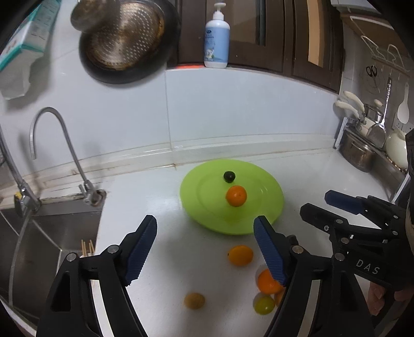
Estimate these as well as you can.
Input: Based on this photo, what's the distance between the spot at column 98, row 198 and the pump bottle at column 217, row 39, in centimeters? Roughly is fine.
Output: approx 47 cm
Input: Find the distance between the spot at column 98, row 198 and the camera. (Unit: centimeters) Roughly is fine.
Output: 32 cm, roughly.
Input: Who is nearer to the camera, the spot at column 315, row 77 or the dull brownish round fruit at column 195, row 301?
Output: I'd say the dull brownish round fruit at column 195, row 301.
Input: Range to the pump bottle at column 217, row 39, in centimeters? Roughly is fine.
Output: 26 cm or so.
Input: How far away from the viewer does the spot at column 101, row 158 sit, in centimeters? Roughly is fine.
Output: About 36 cm.
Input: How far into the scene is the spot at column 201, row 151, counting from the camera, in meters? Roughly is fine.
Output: I'd estimate 0.42 m.
